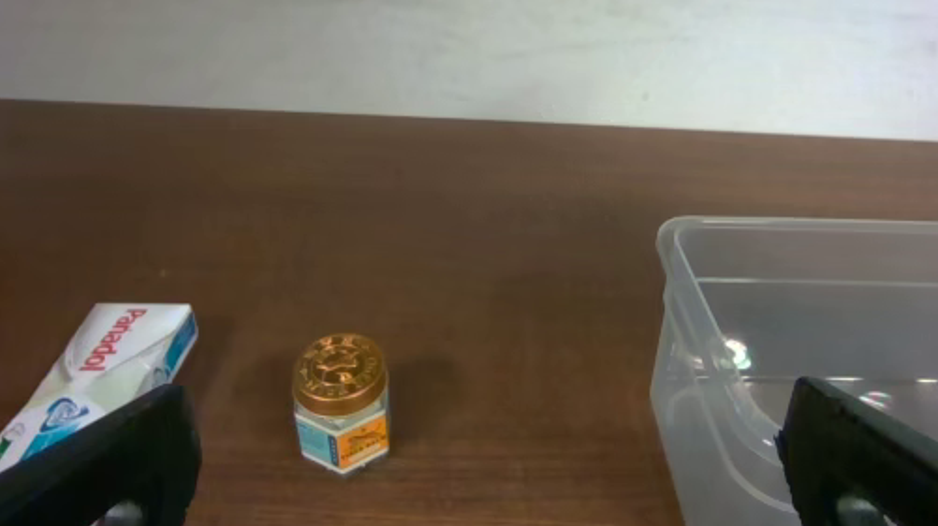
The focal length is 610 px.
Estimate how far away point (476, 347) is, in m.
0.347
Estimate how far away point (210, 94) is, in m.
0.626
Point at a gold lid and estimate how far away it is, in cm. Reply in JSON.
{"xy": [341, 364], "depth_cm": 26.3}
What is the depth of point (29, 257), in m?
0.400
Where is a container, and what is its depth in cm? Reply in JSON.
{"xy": [933, 313], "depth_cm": 30.8}
